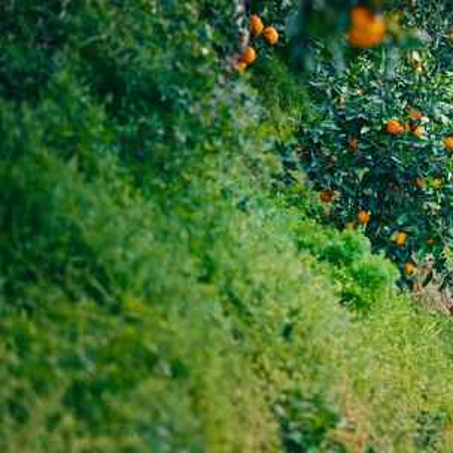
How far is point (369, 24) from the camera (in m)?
5.793
